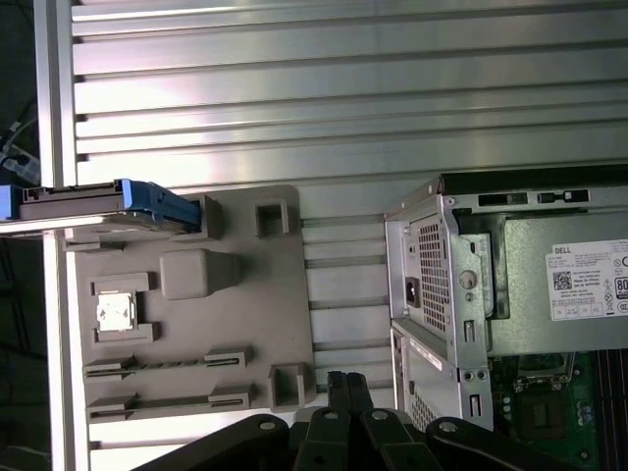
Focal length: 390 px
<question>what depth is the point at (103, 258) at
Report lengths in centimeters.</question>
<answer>36.7 cm</answer>
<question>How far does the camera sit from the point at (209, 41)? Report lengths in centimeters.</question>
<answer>38.1 cm</answer>
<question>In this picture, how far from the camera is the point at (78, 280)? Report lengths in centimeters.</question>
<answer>36.7 cm</answer>
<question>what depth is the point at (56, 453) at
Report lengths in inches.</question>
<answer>14.4 in</answer>
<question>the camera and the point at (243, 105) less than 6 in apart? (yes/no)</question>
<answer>No</answer>
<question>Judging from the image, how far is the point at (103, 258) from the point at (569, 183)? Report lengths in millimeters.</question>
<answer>377 mm</answer>
